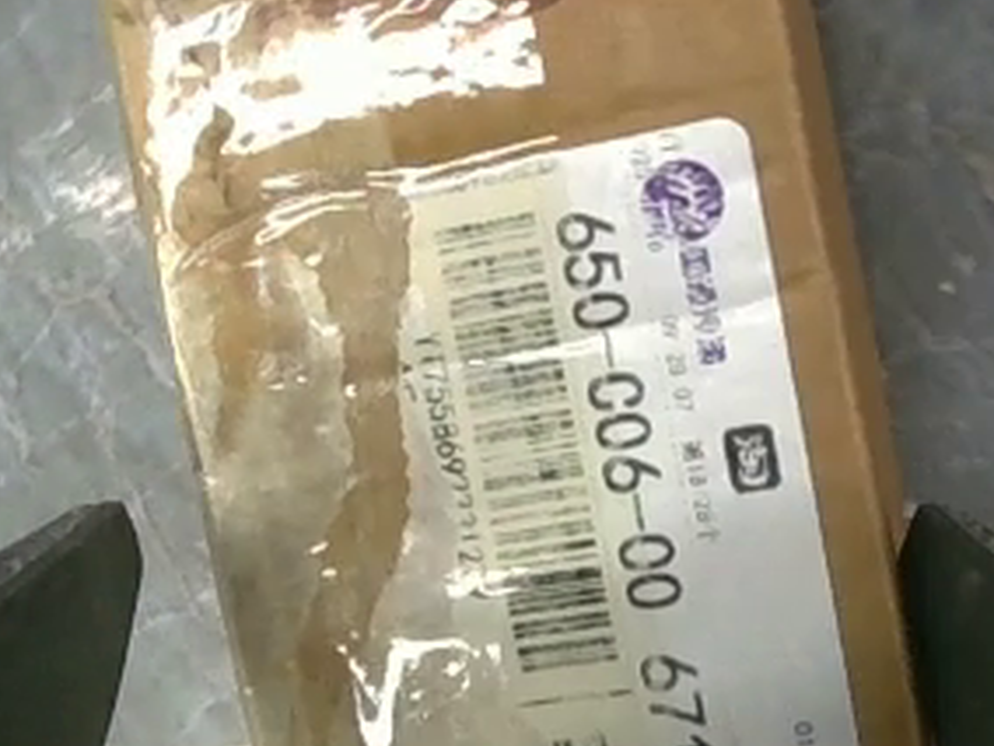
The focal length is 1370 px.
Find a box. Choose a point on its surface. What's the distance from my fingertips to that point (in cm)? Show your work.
Where the fingertips would meet: pixel (515, 545), depth ≈ 14.9 cm
Box: pixel (456, 8), depth ≈ 13.8 cm
Ahead = object depth - fingertip depth = 13.8 - 14.9 = -1.1 cm
Right of the fingertips ≈ -0.6 cm
Down from the fingertips ≈ -5.6 cm
Distance = √(ahead² + right² + down²) = √((-1.1)² + (-0.6)² + (-5.6)²) = 5.7 cm
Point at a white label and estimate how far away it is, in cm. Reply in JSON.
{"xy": [603, 429], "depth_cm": 13.9}
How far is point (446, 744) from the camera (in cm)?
14.5
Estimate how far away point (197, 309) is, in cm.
14.7
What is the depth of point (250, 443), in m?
0.147
